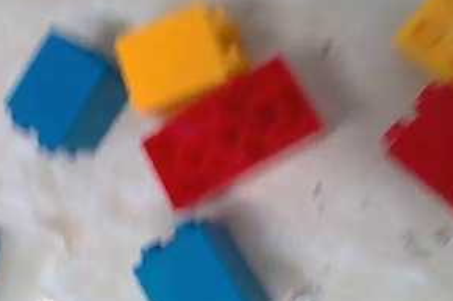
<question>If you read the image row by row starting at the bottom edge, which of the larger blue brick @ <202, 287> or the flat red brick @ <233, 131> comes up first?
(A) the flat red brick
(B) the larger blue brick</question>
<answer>B</answer>
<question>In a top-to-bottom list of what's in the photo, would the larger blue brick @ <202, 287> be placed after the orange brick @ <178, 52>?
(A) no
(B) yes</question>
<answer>B</answer>
